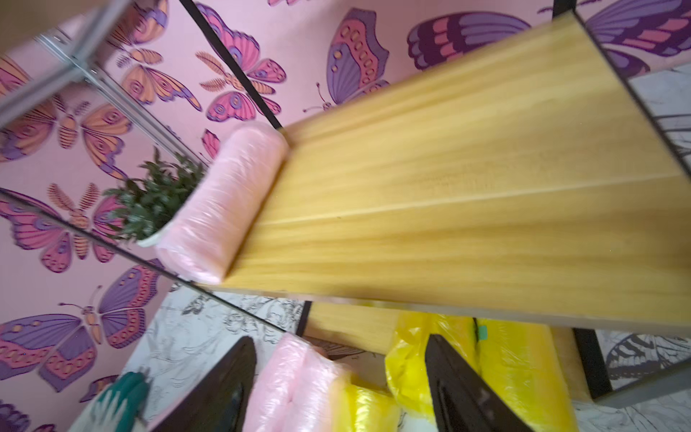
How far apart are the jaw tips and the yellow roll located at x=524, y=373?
roughly 6.2 inches

